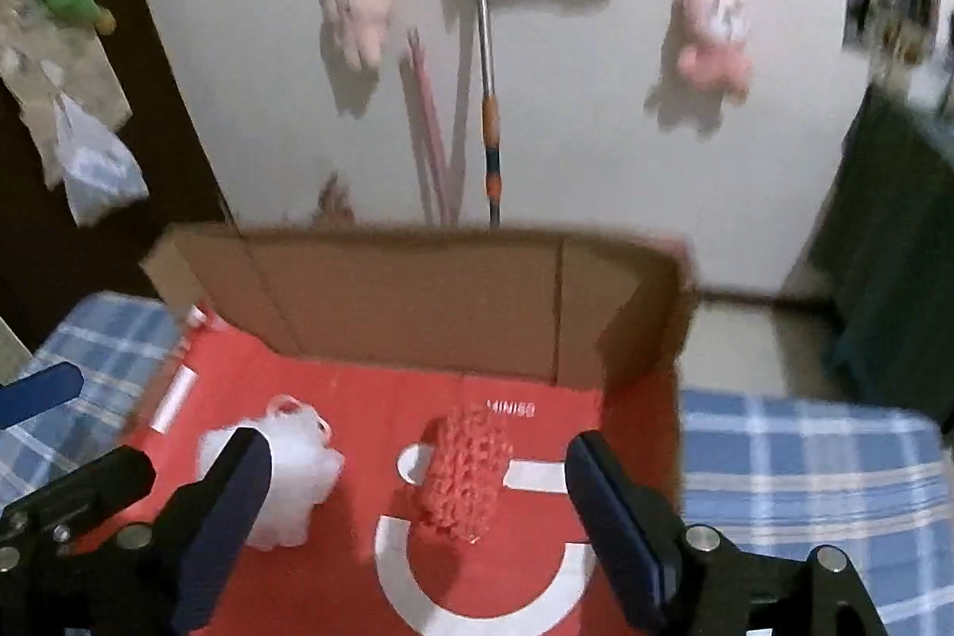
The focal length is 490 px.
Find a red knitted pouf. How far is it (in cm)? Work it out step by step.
Location: (463, 478)
Endpoints: (428, 463), (503, 484)
Apparent span = √((503 - 428)² + (484 - 463)²) = 78 px
Actual span ≈ 4.7 cm
Depth = focal length × actual span / apparent span = 490 × 4.7 / 78 = 29.5 cm
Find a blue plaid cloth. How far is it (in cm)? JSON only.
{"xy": [817, 478], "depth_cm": 24.5}
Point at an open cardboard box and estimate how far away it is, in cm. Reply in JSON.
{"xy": [420, 304], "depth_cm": 32.7}
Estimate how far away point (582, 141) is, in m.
1.07
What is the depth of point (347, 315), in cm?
35.5
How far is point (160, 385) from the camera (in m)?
0.34
